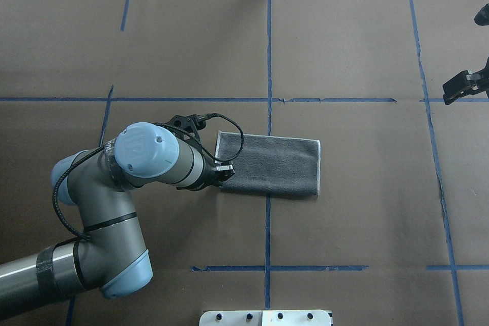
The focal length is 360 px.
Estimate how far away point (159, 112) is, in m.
0.887
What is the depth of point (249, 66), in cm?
93.2
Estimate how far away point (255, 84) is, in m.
0.909
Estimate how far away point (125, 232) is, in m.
0.521
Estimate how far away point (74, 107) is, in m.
0.890
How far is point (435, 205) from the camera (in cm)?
80.5
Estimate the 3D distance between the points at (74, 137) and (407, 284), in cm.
83.0
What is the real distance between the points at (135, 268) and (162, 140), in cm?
19.4
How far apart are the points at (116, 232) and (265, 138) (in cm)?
41.9
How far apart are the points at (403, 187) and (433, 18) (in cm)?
49.6
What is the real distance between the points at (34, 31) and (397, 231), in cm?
106.7
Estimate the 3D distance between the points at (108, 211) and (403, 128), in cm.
67.3
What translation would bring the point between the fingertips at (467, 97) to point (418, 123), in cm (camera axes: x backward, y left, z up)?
-18.2, 2.5, -4.1
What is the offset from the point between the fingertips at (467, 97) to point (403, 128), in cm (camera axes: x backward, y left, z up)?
-17.5, 6.2, -5.4
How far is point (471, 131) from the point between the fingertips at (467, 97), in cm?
20.8
